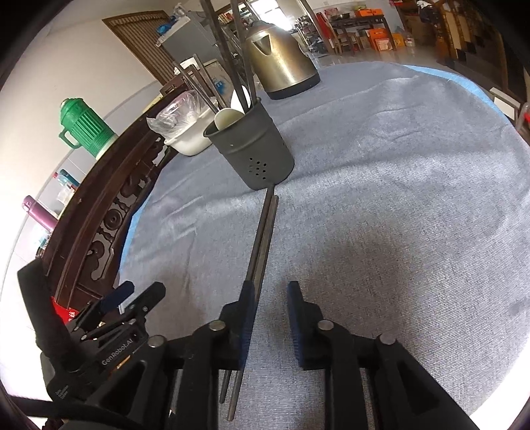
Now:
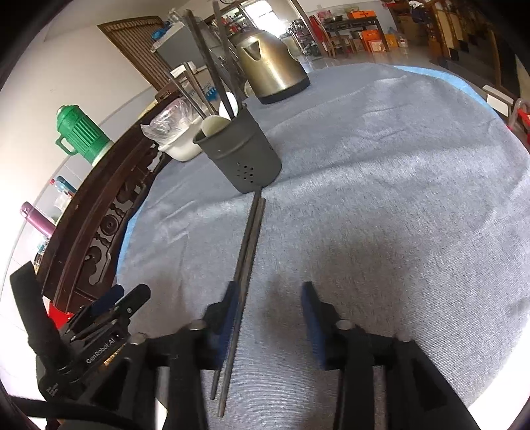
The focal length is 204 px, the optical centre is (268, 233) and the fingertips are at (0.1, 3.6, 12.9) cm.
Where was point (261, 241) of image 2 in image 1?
[274, 240]
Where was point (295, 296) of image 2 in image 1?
[311, 299]
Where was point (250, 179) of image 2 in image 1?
[263, 175]
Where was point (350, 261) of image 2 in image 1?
[367, 263]
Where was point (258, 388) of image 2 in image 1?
[271, 392]
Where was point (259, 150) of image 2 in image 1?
[272, 145]
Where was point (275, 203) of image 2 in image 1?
[289, 201]
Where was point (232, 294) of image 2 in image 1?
[248, 295]
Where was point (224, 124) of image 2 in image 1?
[237, 118]
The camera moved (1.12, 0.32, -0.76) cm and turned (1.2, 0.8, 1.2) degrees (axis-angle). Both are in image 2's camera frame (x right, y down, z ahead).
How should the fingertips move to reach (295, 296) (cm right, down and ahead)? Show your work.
Match in image 1: (311, 299)
Lens distortion: too large to triangulate
Estimated depth ≈ 16.7 cm
Right of the camera ≈ 2.3 cm
Down from the camera ≈ 5.4 cm
Offset = (right, down, depth) - fingertips = (2.3, 5.4, 16.7) - (0.1, 3.6, 12.9) = (2.2, 1.8, 3.8) cm
Between the fingers? no
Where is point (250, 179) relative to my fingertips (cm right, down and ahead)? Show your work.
Match in image 1: (263, 175)
Lens distortion: small
With the camera's turn undone = (263, 175) rotated by (-1.2, -0.8, -1.2) degrees = (259, 180)
Shift in x = 259 - 250 = 9 px, too small to triangulate
Estimated depth ≈ 25.1 cm
Right of the camera ≈ -2.3 cm
Down from the camera ≈ -6.8 cm
Offset = (right, down, depth) - fingertips = (-2.3, -6.8, 25.1) - (0.1, 3.6, 12.9) = (-2.4, -10.4, 12.2) cm
Between the fingers? no
